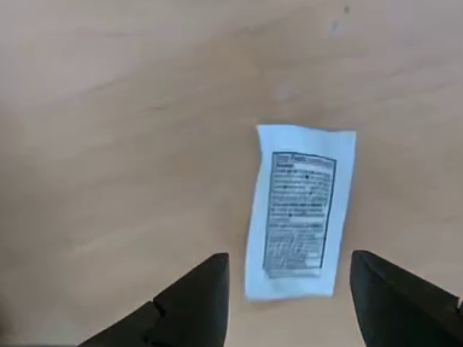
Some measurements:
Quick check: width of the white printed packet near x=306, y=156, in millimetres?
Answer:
32 mm
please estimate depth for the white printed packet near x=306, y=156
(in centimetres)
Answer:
12.8 cm
